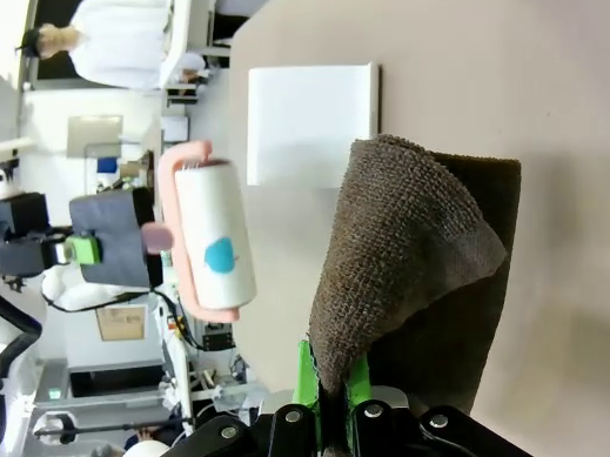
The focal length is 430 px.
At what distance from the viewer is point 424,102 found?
29.7 centimetres

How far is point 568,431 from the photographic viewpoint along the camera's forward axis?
7.40 inches

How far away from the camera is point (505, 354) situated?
23.6 centimetres

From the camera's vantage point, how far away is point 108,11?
68.48 inches

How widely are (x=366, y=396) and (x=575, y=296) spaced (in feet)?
0.497

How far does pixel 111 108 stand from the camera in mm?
5322

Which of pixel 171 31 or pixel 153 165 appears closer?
pixel 171 31

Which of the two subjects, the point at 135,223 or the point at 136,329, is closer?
the point at 135,223

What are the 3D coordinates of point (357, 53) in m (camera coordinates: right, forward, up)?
(0.048, 0.374, 0.162)

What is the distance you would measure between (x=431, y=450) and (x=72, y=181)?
19.729ft

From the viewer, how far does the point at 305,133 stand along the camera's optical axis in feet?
1.198

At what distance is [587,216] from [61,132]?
609.0 centimetres

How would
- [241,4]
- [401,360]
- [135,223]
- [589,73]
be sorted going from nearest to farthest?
[401,360], [589,73], [135,223], [241,4]

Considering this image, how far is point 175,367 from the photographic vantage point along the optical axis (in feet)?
7.126

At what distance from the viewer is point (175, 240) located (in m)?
0.312

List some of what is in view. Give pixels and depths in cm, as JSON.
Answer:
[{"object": "cloth", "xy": [411, 263], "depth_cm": 12.0}, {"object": "roller", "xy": [213, 242], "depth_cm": 29.8}]

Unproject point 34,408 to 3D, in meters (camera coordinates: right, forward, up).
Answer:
(-3.372, 4.259, -2.201)

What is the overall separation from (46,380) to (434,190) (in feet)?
20.106
